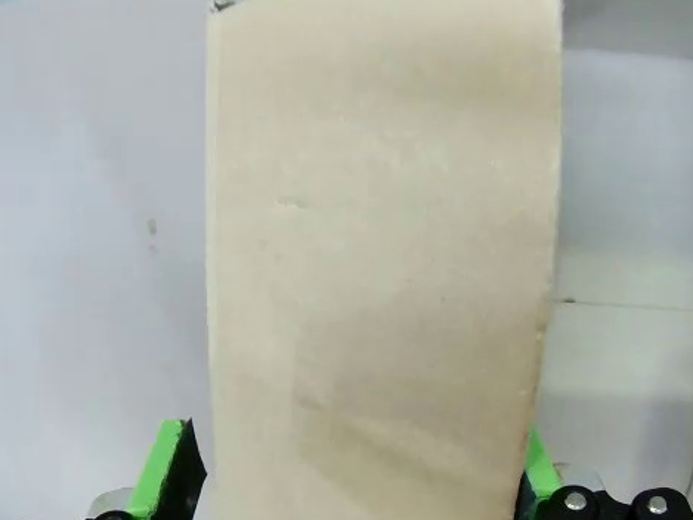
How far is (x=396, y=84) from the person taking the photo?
129mm

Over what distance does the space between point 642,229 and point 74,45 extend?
35.9cm

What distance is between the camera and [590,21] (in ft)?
0.611

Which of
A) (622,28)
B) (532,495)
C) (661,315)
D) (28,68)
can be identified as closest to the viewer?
(532,495)

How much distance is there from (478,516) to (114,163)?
0.959ft

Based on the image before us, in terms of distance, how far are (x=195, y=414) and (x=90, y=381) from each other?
9.2 cm

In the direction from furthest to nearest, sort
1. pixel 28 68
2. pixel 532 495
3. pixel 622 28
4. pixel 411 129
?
pixel 28 68 > pixel 622 28 > pixel 411 129 > pixel 532 495

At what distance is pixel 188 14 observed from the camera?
284 mm

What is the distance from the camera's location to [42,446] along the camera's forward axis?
387 mm

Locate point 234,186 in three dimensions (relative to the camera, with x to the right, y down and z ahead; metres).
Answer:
(-0.037, -0.024, 0.172)

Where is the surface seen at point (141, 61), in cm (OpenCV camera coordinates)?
(-12.4, -12.3, 29.7)

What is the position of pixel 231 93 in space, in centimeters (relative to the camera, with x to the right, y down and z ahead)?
(-3.7, -5.5, 16.8)

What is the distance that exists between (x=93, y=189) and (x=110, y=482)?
0.228 metres

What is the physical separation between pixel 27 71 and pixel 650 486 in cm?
48.9

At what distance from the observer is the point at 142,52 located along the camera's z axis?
29.6 cm

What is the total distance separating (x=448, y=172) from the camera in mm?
124

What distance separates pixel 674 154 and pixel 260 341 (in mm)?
210

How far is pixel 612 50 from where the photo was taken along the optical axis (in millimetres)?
225

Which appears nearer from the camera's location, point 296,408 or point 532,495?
point 532,495

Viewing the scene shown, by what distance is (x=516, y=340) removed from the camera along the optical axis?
0.383 ft

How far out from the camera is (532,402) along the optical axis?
114mm

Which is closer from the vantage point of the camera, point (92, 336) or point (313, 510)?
point (313, 510)

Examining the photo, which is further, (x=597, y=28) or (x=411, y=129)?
(x=597, y=28)
